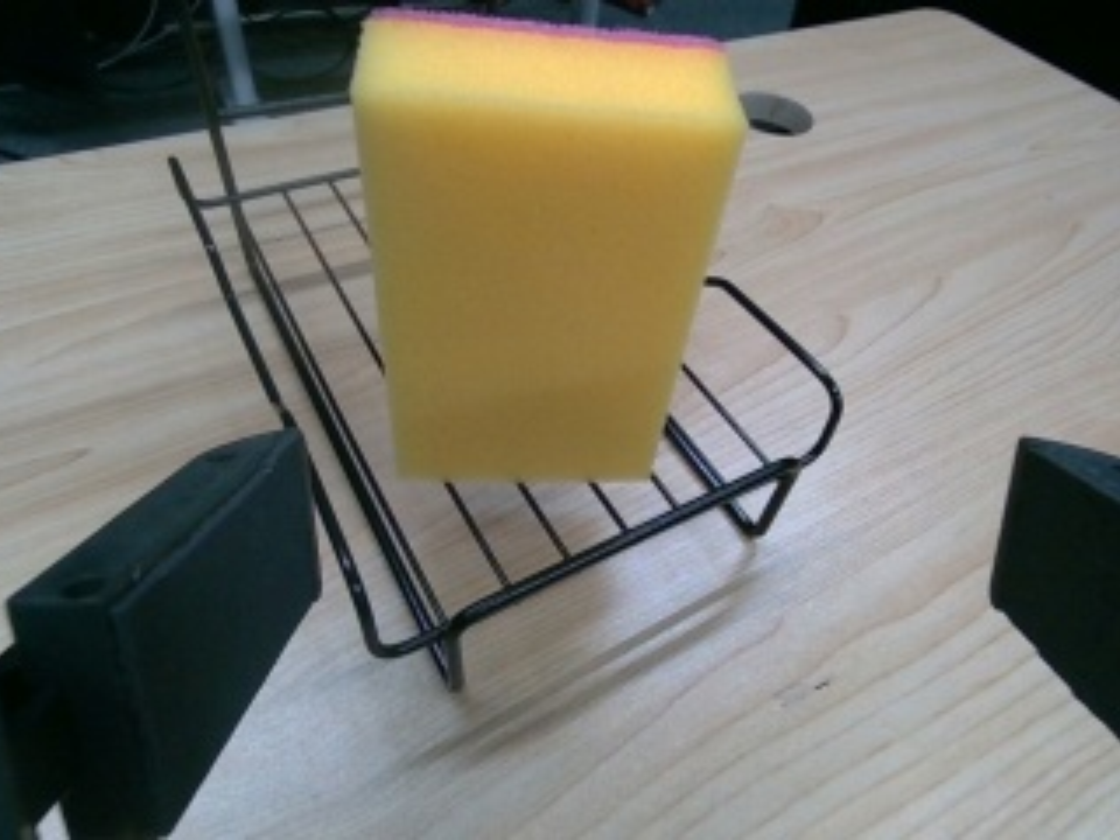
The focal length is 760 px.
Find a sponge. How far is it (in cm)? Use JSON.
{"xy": [547, 134], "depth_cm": 13.1}
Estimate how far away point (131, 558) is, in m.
0.064
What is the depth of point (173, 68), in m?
1.603
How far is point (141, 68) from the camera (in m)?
1.584
